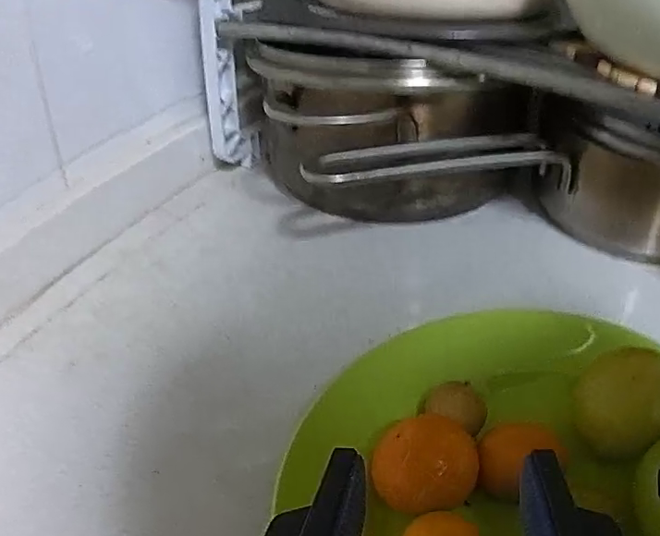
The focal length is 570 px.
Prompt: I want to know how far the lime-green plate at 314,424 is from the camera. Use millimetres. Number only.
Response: 228

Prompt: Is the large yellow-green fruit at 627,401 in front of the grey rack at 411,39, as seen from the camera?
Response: yes

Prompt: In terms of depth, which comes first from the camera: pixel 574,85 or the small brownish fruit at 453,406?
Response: small brownish fruit at 453,406

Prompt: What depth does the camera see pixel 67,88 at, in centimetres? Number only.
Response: 32.8

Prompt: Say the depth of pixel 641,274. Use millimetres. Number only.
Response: 325

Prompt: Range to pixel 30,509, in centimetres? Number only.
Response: 22.0

